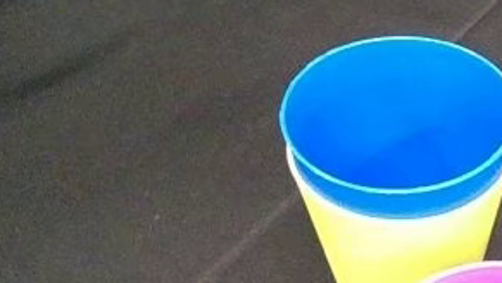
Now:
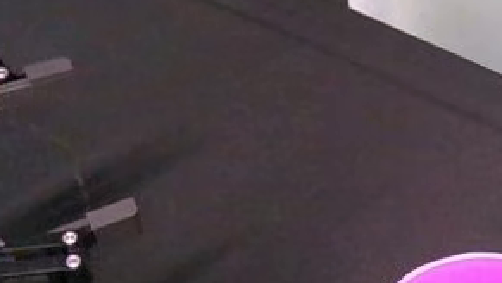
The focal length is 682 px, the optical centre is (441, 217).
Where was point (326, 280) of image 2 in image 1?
[234, 58]
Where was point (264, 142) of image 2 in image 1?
out of view
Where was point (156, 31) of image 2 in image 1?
out of view
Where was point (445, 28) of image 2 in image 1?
out of view
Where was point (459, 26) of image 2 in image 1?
out of view
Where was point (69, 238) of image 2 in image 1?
out of view
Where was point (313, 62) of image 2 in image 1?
out of view
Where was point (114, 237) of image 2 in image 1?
out of view
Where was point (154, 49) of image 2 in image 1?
out of view
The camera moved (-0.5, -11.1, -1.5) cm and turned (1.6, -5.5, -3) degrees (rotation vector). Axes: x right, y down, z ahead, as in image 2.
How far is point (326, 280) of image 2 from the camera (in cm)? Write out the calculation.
Same point in image 1: (234, 58)
Lens distortion: small
Corrected for the turn = (234, 58) rotated by (-1.6, 5.5, 3) degrees = (312, 73)
Parallax in y = 73 − 280 = -207 px
Pixels from centre = 73 − 217 = -144 px
Depth = (focal length × move down − pixels from centre × move ahead) / parallax = (682 × (-11.1) − (-144) × (-1.5)) / (-207) = (-7570.2 − 216) / (-207) = -7786.2 / (-207) = 37.6 cm
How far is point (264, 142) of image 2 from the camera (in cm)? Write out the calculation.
Same point in image 1: out of view, so can't triangulate
Depth by eye ≈ 45.3 cm
